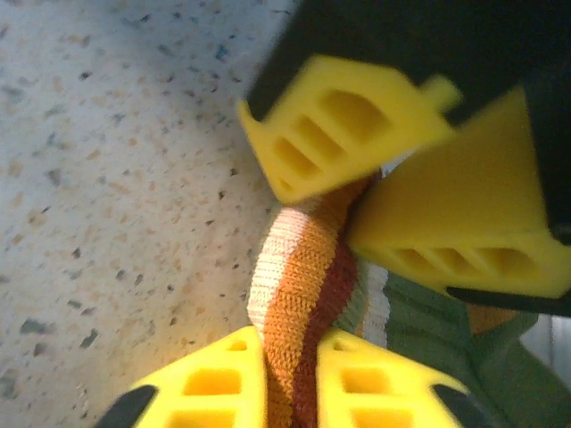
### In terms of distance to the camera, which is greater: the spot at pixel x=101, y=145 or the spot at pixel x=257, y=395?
the spot at pixel x=101, y=145

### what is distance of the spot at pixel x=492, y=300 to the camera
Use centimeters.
7.4 cm

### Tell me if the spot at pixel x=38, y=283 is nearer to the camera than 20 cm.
yes

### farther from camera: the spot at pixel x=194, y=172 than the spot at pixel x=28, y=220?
yes

